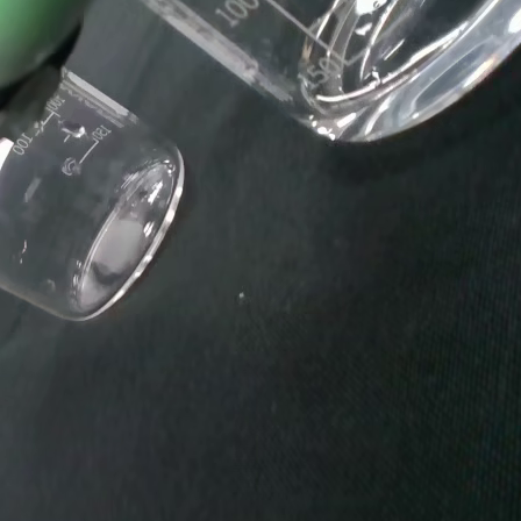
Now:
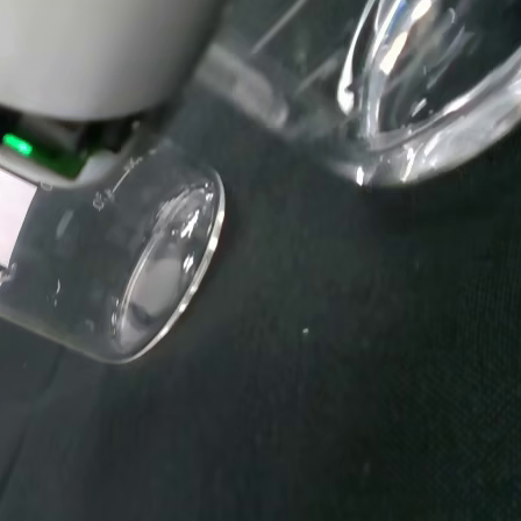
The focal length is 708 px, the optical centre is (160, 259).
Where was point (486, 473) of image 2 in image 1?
[365, 414]
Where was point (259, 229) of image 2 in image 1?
[212, 203]
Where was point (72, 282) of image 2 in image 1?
[38, 240]
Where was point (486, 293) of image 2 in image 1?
[385, 268]
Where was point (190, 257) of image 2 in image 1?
[149, 225]
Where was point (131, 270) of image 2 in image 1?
[95, 236]
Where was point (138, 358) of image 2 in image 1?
[95, 317]
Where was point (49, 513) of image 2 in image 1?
[5, 452]
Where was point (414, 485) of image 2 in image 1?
[311, 424]
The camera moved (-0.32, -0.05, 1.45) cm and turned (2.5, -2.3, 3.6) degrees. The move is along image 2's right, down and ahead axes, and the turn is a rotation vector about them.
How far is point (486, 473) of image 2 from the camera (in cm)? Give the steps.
Match in image 1: (365, 414)
Lens distortion: small
Without the rotation = (365, 414) rotated by (-2.5, 2.3, -3.6) degrees = (409, 434)
Disparity in x = 409 - 486 = -77 px
Pixels from centre = 409 - 160 = 249 px
Depth = (focal length · move right - pixels from centre · move ahead) / disparity = (708 · (-0.32) - 249 · 1.45) / (-77) = (-226.56 - 361.05) / (-77) = -587.61 / (-77) = 7.6 cm
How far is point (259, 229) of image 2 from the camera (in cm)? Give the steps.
Match in image 1: (212, 203)
Lens distortion: small
Without the rotation = (212, 203) rotated by (-2.5, 2.3, -3.6) degrees = (238, 230)
Disparity in x = 238 - 259 = -21 px
Pixels from centre = 238 - 160 = 78 px
Depth = (focal length · move right - pixels from centre · move ahead) / disparity = (708 · (-0.32) - 78 · 1.45) / (-21) = (-226.56 - 113.1) / (-21) = -339.66 / (-21) = 16.2 cm
